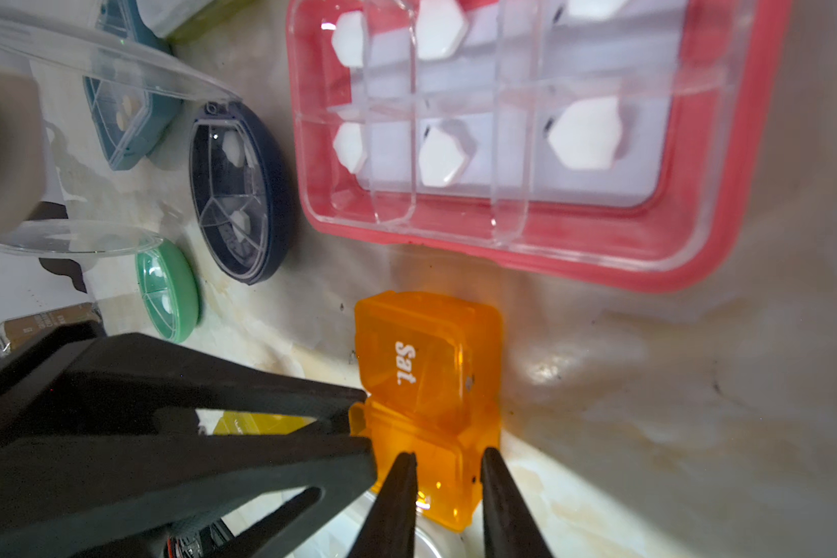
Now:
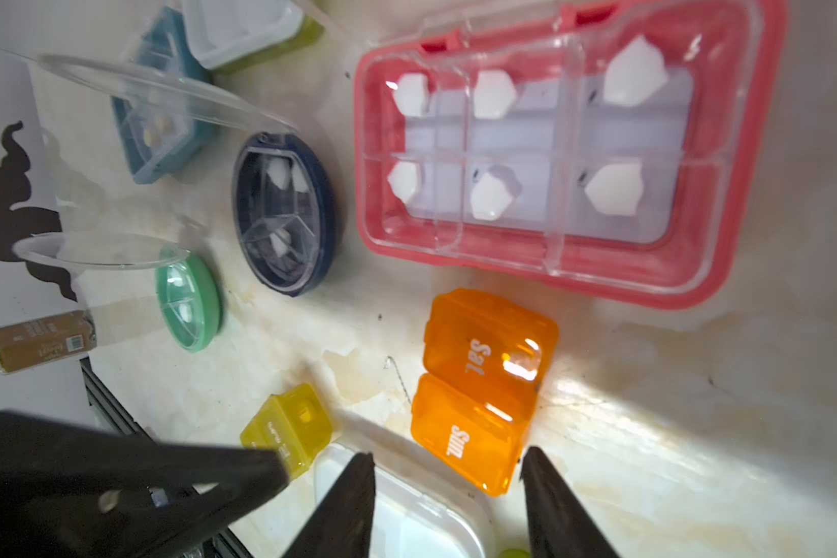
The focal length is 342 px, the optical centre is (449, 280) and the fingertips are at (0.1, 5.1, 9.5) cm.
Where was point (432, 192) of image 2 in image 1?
[379, 157]
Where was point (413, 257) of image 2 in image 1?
[359, 235]
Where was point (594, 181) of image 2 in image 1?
[559, 126]
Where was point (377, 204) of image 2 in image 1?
[325, 176]
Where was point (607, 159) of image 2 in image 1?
[575, 94]
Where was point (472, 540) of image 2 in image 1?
out of view
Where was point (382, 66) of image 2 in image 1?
[312, 4]
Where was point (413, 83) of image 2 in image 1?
[351, 23]
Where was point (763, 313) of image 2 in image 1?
[782, 299]
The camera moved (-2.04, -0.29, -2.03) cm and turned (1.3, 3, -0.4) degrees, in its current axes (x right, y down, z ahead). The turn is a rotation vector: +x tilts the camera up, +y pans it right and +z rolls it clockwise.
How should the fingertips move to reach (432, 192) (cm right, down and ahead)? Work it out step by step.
Same point in image 1: (379, 157)
Lens distortion: small
Without the rotation = (379, 157) rotated by (-1.3, -3, 0.4) degrees = (362, 164)
Parallax in x = 362 - 432 = -70 px
Pixels from centre = 362 - 449 = -87 px
Depth = (focal length * move right - pixels from centre * move ahead) / parallax = (342 * (-2.04) - (-87) * (-2.03)) / (-70) = (-697.68 - 176.61) / (-70) = -874.29 / (-70) = 12.5 cm
Right of the camera ≈ -0.6 cm
Down from the camera ≈ -3.0 cm
From the fingertips = (right, down, depth) - fingertips = (-0.6, -3.0, 12.5) - (0.1, 5.1, 9.5) = (-0.7, -8.1, 3.0) cm
Between the fingers? no
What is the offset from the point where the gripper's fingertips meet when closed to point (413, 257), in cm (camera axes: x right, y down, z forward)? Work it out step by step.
Same point in image 1: (359, 235)
Lens distortion: small
Without the rotation = (359, 235) rotated by (-1.3, -3, 0.4) degrees = (340, 242)
Parallax in x = 340 - 413 = -73 px
Pixels from centre = 340 - 449 = -109 px
Depth = (focal length * move right - pixels from centre * move ahead) / parallax = (342 * (-2.04) - (-109) * (-2.03)) / (-73) = (-697.68 - 221.27) / (-73) = -918.95 / (-73) = 12.6 cm
Right of the camera = (x - centre x) * depth / focal length = (413 - 449) * 12.6 / 342 = -1.3 cm
Down from the camera = (y - centre y) * depth / focal length = (257 - 280) * 12.6 / 342 = -0.8 cm
From the fingertips = (right, down, depth) - fingertips = (-1.3, -0.8, 12.6) - (0.1, 5.1, 9.5) = (-1.4, -5.9, 3.1) cm
Between the fingers? no
